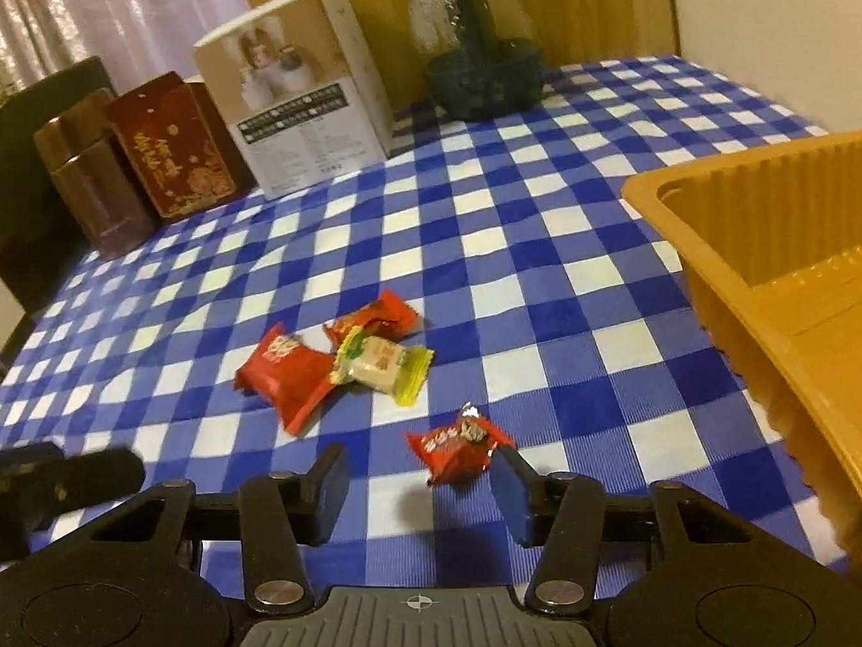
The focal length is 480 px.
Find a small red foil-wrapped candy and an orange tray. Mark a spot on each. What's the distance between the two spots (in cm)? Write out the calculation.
Small red foil-wrapped candy: at (459, 447), depth ≈ 18.0 cm
Orange tray: at (740, 254), depth ≈ 19.2 cm
Gap across the image ≈ 16.3 cm
Depth gap = 19.2 - 18.0 = 1.2 cm
Total distance = √(gap across the image² + depth gap²) = √(16.3² + 1.2²) = 16.3 cm
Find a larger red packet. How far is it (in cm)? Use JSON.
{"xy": [285, 374], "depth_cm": 23.3}
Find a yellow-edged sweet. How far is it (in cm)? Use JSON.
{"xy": [382, 368], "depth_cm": 22.5}
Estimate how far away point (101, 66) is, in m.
0.695
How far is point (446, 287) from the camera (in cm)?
27.6
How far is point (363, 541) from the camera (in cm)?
17.9
